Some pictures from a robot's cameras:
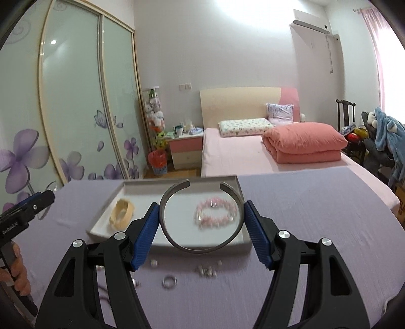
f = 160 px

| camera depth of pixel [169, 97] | 2.11 metres. |
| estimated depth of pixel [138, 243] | 0.07 metres. |
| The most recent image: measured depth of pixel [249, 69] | 1.87 metres. |
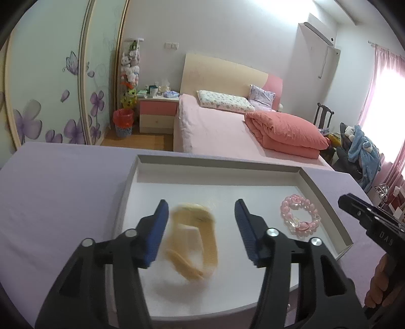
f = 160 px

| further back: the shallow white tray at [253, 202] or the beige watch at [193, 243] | The shallow white tray. |
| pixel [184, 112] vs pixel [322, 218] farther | Pixel [184, 112]. |
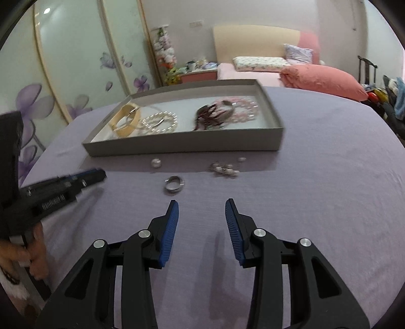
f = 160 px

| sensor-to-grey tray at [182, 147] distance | 0.20 metres. |
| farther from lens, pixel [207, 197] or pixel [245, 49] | Pixel [245, 49]. |
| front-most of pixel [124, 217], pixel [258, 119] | Pixel [124, 217]. |
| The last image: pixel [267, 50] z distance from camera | 1.52 metres. |
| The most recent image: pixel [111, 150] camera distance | 0.22 metres. |
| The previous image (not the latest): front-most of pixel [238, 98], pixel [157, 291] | Pixel [157, 291]. |
